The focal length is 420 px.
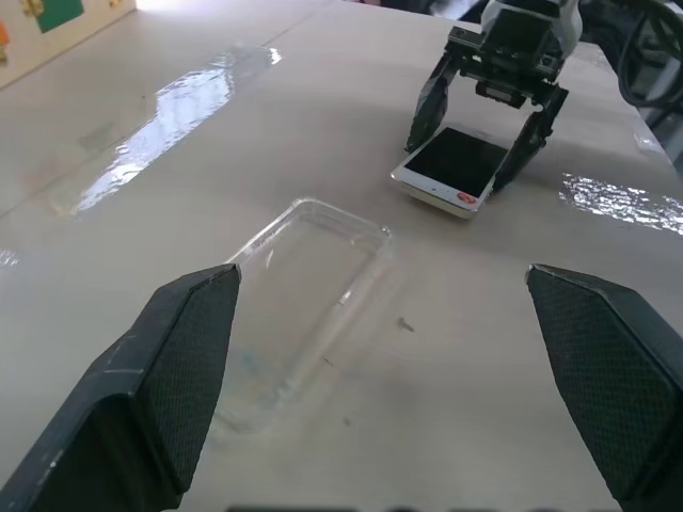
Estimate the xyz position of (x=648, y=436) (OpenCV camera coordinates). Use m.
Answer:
(0.045, 0.027, 0.062)

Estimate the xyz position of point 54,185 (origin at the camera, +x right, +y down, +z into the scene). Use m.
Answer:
(-0.166, -0.041, 0.237)

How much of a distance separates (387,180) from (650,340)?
21.2cm

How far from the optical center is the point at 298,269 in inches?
8.10

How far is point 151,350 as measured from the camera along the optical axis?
62mm

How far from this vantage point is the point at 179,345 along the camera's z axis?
0.223 feet

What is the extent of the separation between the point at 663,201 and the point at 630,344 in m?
0.284

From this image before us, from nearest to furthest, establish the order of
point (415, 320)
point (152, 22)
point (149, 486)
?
point (149, 486)
point (415, 320)
point (152, 22)

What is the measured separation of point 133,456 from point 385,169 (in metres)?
0.238

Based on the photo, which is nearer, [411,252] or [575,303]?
[575,303]

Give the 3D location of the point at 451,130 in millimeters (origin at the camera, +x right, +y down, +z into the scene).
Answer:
(78, -90, 300)

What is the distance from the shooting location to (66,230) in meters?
0.210

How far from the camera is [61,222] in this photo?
0.214 metres

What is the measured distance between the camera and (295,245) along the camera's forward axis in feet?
0.713

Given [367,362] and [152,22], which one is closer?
[367,362]

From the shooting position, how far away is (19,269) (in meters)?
0.188

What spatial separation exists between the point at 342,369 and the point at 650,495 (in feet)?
0.376

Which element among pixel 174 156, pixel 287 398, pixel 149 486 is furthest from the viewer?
pixel 174 156

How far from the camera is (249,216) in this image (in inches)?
9.08

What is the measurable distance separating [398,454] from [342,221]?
0.128 m

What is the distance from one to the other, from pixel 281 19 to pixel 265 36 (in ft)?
0.192

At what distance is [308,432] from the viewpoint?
144 millimetres

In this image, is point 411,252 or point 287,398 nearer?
point 287,398
